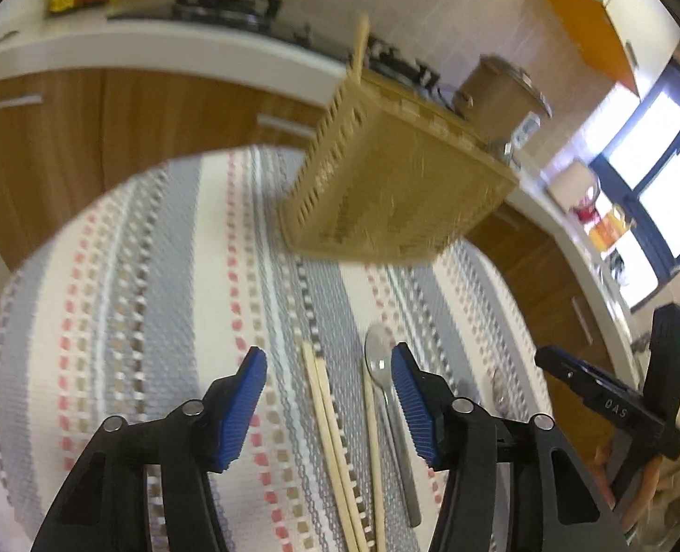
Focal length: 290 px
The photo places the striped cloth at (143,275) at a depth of one hundred sixty-six millimetres.
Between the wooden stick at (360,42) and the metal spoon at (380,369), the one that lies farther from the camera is the metal spoon.
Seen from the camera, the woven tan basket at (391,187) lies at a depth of one hundred ninety-three millimetres.
